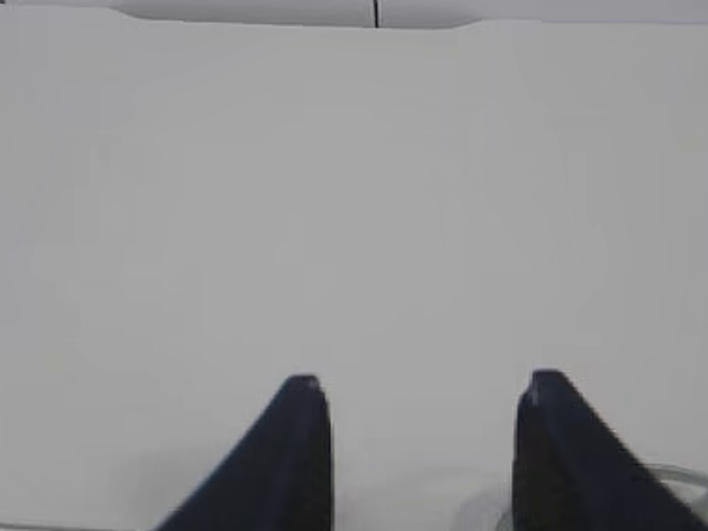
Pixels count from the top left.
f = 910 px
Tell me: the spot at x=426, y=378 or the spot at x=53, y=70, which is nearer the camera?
spot at x=426, y=378
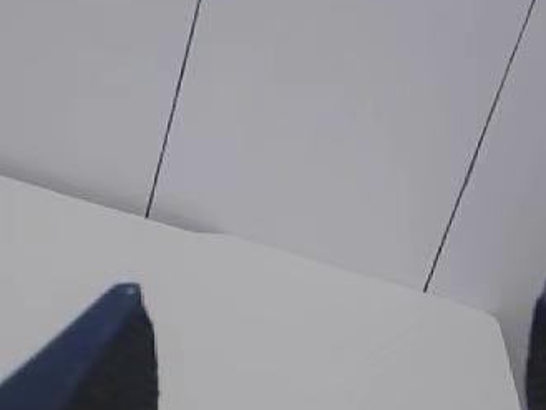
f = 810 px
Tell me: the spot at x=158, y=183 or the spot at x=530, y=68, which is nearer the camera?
spot at x=530, y=68
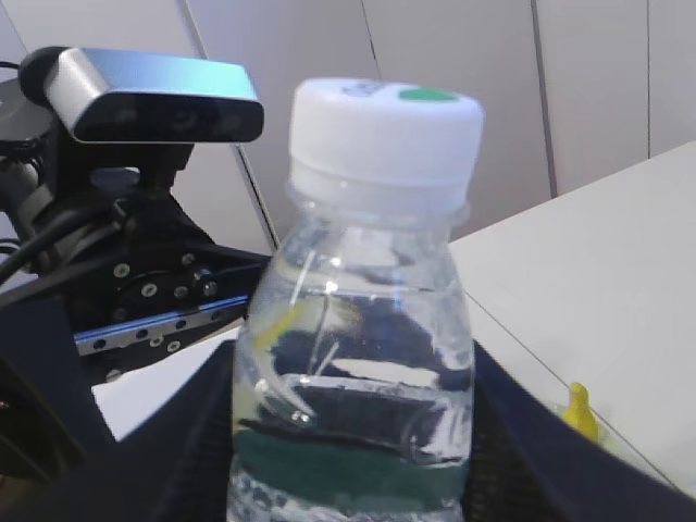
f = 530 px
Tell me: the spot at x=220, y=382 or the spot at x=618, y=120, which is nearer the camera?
spot at x=220, y=382
